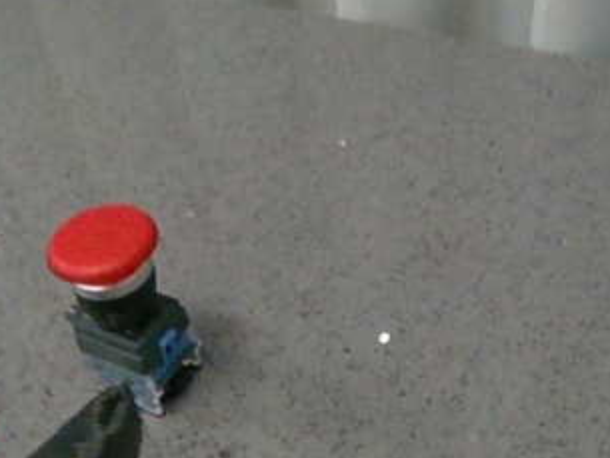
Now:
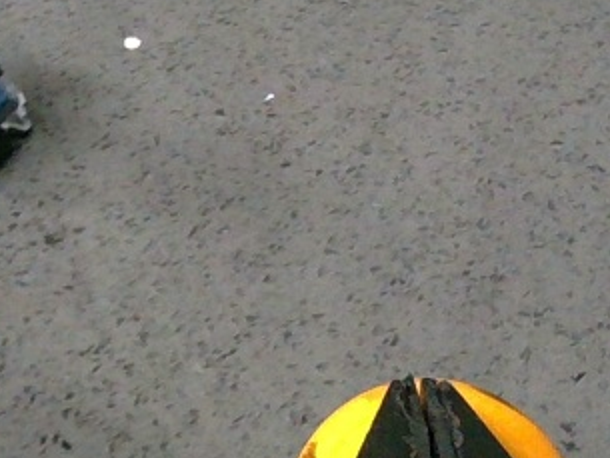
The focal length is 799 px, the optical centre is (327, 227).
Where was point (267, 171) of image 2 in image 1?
[388, 399]
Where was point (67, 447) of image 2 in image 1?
out of view
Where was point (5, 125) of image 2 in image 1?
[185, 361]
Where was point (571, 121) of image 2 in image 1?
out of view
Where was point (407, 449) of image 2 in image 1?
on the gripper
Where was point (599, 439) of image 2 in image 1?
out of view
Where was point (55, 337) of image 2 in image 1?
out of view
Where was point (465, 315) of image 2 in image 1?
out of view
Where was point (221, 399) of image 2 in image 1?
out of view
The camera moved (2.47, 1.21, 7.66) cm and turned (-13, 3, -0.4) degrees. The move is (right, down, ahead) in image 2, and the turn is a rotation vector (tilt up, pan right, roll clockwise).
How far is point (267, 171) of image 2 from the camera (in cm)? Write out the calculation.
In image 1: (388, 399)
Lens distortion: small
With the camera's turn undone = (388, 399) rotated by (13, -3, 0.4) degrees = (344, 215)
Parallax in x = 344 - 267 = 77 px
Pixels from centre = 344 - 327 = 17 px
Depth = (focal length × move right - pixels from centre × move ahead) / parallax = (799 × 2.47 - 17 × 7.66) / 77 = (1973.53 - 130.22) / 77 = 1843.31 / 77 = 23.9 cm
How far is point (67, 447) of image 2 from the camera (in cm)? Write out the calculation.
In image 1: out of view, so can't triangulate
Depth ≈ 19.0 cm
